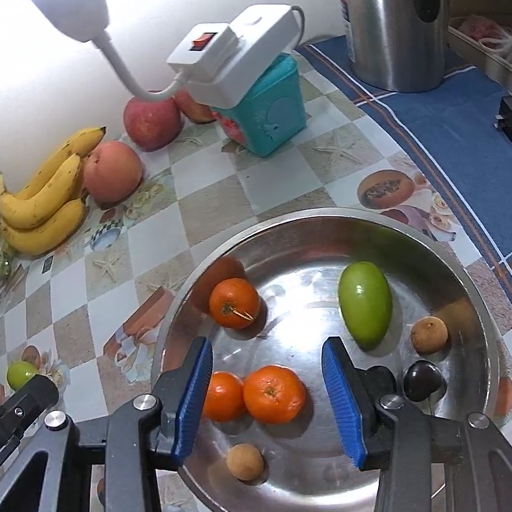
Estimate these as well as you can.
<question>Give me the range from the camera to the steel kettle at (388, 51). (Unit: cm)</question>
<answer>25.1</answer>
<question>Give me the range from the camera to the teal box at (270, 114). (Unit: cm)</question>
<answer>25.0</answer>
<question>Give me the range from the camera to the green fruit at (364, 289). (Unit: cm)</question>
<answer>18.5</answer>
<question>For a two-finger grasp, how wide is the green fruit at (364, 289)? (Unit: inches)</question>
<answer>1.4</answer>
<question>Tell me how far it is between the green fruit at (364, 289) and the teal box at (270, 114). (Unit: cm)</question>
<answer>17.5</answer>
